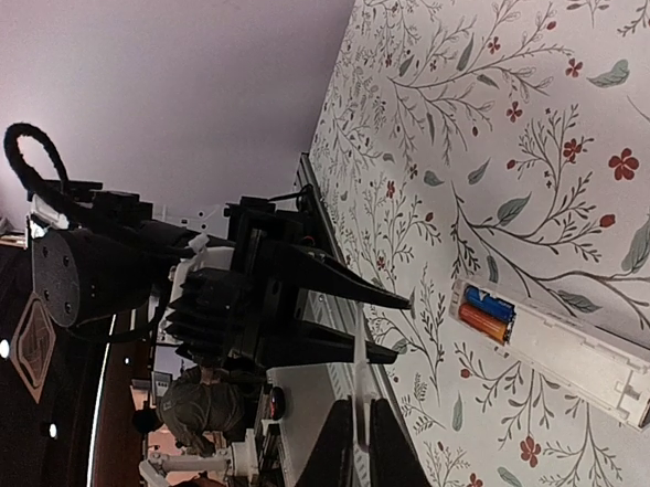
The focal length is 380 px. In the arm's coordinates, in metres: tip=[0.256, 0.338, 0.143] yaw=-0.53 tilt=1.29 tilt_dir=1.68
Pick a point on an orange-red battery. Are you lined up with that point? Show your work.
Orange-red battery: pixel (477, 318)
Spot straight below the gripper: (584, 379)
Error right in the picture ≈ -0.070 m
Error up in the picture ≈ 0.045 m
Picture right, in the arm's axes = (cos(yaw), sin(yaw)) = (cos(-0.53), sin(-0.53)) = (0.863, -0.506)
Picture up, in the arm's axes = (-sin(yaw), cos(yaw)) = (0.506, 0.863)
Move = error right · picture right + error up · picture up = -0.070 · (0.863, -0.506) + 0.045 · (0.506, 0.863) = (-0.038, 0.074) m
New position = tip + move = (0.256, 0.338) + (-0.038, 0.074) = (0.218, 0.412) m
Length of the move = √((-0.038)² + 0.074²) = 0.083 m
Lined up (within 0.02 m)? 0.083 ≥ 0.02, so no
